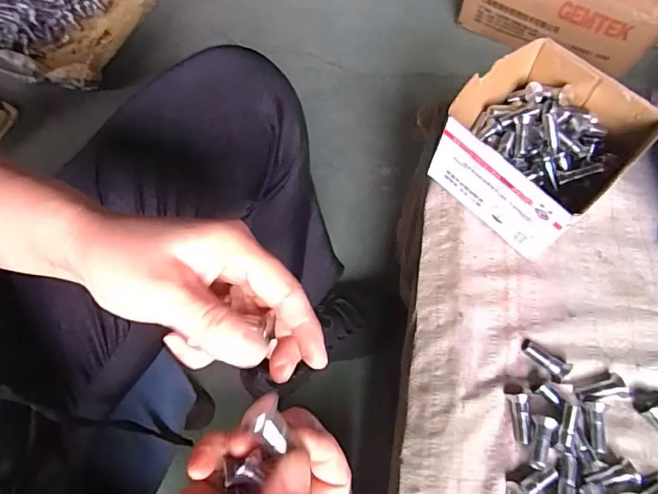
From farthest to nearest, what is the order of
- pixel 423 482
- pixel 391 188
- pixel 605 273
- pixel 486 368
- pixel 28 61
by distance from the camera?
pixel 28 61, pixel 391 188, pixel 605 273, pixel 486 368, pixel 423 482

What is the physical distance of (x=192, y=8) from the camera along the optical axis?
1022 mm

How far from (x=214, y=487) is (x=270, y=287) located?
111mm

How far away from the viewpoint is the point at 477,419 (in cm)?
36.5

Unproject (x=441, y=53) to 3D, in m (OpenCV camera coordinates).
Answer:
(0.236, -0.405, 0.996)

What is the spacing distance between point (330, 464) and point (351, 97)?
0.81 meters

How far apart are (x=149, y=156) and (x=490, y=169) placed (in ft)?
0.91

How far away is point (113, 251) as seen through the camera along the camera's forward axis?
0.22m

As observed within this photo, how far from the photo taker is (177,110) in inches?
15.00

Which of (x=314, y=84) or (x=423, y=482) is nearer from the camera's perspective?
(x=423, y=482)

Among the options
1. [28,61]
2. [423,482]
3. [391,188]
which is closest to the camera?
[423,482]

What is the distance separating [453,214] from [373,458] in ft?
1.17

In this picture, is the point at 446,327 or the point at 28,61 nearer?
the point at 446,327

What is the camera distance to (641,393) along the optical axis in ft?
1.28

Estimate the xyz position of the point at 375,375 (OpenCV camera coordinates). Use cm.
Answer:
(6.4, 17.8, 67.4)

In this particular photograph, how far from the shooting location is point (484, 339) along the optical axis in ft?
1.30

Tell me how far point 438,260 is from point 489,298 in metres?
0.06

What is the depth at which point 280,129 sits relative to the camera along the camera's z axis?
16.03 inches

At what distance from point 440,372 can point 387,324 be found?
30.5 cm

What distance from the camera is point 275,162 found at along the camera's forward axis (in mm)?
417

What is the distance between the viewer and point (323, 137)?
2.910ft

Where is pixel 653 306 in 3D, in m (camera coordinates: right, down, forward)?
(0.279, 0.051, 0.413)

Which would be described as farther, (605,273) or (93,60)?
(93,60)
